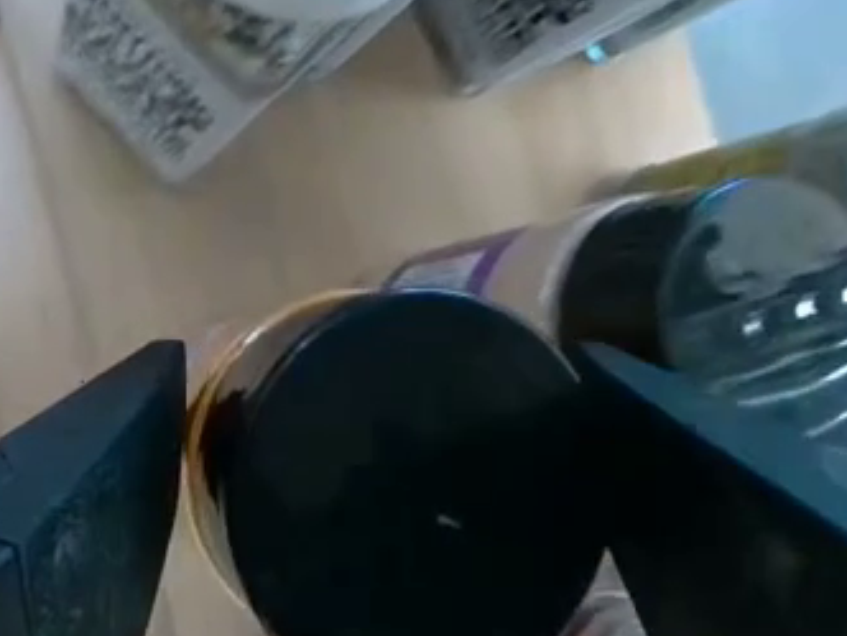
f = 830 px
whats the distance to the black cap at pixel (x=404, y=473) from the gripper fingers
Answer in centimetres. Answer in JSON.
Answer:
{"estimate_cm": 2.5}
